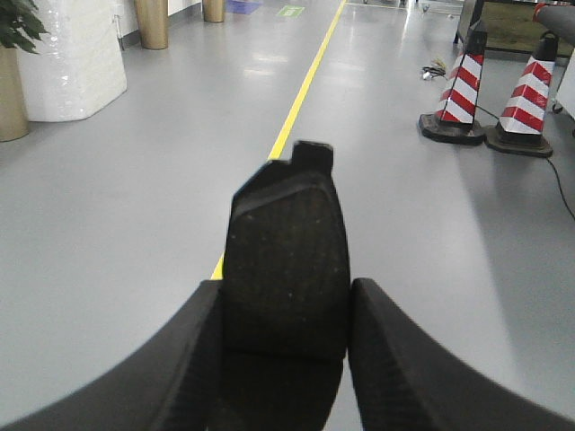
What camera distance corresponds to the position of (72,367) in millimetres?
1254

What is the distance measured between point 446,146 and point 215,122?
1421 mm

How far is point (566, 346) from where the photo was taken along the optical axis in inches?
57.06

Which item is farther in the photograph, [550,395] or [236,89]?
[236,89]

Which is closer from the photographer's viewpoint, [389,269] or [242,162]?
[389,269]

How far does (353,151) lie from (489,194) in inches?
29.61

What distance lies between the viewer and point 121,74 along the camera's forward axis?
3.085 meters

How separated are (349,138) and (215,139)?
81.0 cm

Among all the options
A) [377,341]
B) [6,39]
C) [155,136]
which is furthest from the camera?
[155,136]

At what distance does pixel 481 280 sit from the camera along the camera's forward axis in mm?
1694

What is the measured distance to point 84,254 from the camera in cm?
166.5

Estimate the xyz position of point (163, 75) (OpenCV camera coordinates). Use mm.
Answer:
(-967, -991, 3503)

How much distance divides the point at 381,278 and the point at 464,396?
1638 mm

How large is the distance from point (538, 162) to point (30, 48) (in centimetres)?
284.6

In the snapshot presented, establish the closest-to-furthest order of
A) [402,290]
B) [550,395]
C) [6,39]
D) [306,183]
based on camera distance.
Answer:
1. [306,183]
2. [550,395]
3. [402,290]
4. [6,39]

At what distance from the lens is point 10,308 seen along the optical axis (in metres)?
1.425

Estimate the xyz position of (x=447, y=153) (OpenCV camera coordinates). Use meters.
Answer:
(0.946, -0.286, 2.621)

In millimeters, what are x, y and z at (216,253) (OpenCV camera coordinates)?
(-272, 201, 1704)

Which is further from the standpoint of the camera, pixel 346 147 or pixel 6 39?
pixel 346 147

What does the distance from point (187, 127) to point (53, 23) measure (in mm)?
867

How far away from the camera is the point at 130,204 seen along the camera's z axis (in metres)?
1.962

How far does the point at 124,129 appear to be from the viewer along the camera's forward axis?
2619mm

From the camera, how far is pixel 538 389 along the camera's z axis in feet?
4.284
